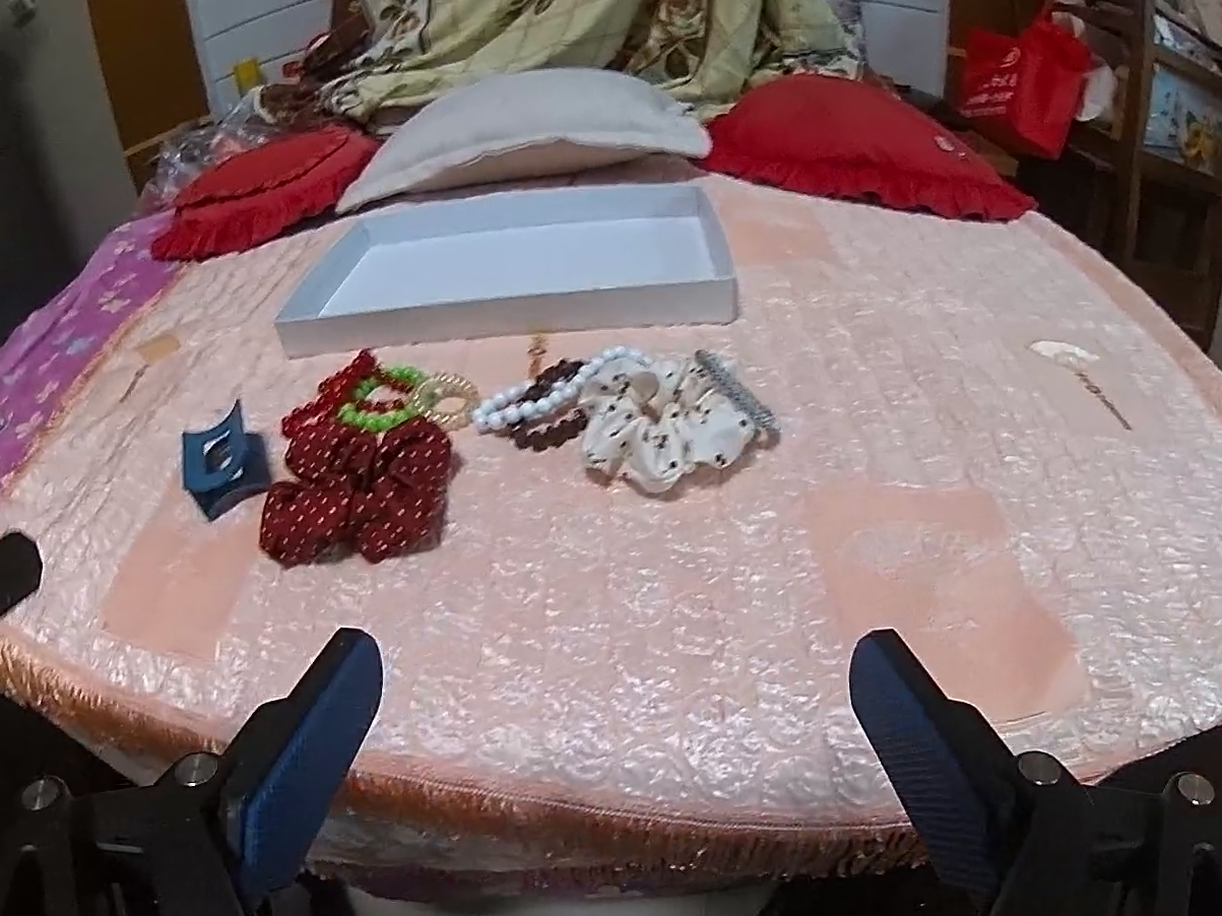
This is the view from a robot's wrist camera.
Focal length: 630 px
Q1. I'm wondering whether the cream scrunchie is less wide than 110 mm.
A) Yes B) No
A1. A

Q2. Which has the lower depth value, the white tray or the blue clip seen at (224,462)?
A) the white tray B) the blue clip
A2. B

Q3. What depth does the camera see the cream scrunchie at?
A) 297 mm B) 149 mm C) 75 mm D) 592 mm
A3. A

